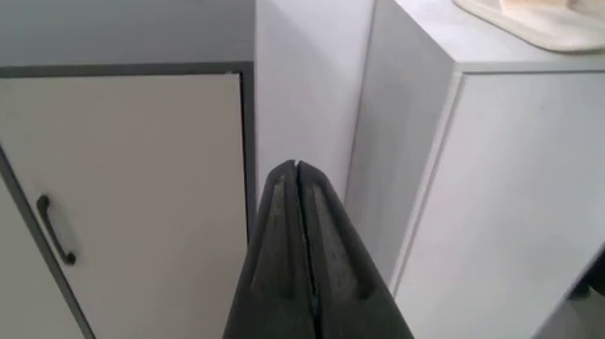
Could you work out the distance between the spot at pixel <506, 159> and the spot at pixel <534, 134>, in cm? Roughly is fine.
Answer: Close to 3 centimetres.
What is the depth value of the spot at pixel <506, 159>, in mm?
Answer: Its depth is about 366 millimetres.
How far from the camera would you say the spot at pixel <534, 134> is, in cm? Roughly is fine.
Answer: The camera is 35 centimetres from the spot at pixel <534, 134>.
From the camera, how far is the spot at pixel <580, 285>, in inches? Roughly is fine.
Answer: The spot at pixel <580, 285> sits about 23 inches away.
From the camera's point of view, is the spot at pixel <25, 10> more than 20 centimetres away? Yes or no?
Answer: Yes
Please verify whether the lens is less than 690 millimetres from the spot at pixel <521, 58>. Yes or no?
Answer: Yes
